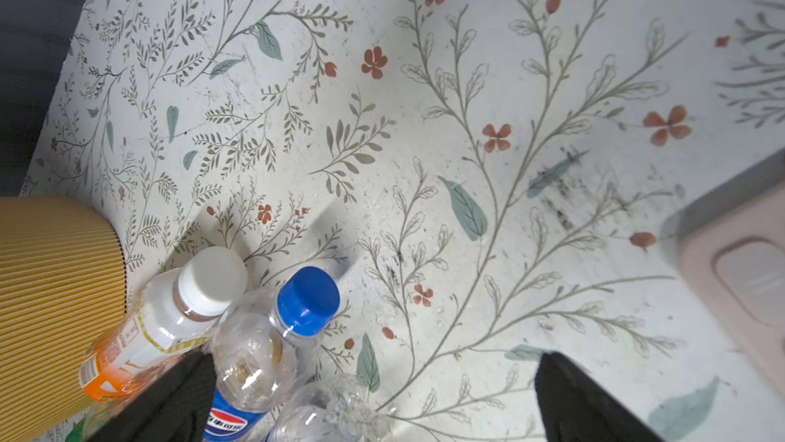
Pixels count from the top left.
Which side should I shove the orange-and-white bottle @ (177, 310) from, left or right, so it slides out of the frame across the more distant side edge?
left

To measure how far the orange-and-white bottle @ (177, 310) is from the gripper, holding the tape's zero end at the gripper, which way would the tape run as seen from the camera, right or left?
left

